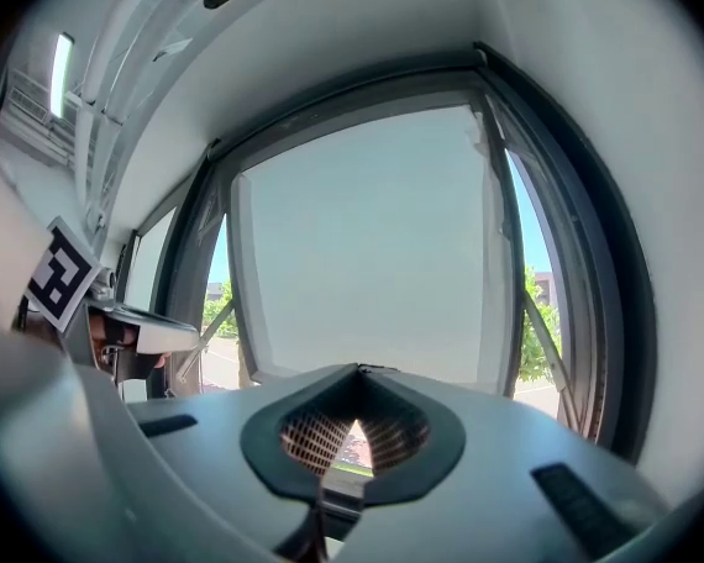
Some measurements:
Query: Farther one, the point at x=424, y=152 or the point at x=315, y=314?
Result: Between the point at x=424, y=152 and the point at x=315, y=314, the object deeper in the scene is the point at x=315, y=314.
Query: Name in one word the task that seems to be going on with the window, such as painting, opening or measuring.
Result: Opening
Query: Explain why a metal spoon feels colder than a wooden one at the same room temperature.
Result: Metal conducts heat away from your hand faster than wood does.
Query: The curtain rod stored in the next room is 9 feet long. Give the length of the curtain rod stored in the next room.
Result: 9 feet
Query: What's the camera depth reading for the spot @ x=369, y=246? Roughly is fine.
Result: The range from the camera to the spot @ x=369, y=246 is 44 cm.
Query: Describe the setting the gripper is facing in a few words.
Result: Indoors, at a window
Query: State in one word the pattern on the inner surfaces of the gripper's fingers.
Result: Grid
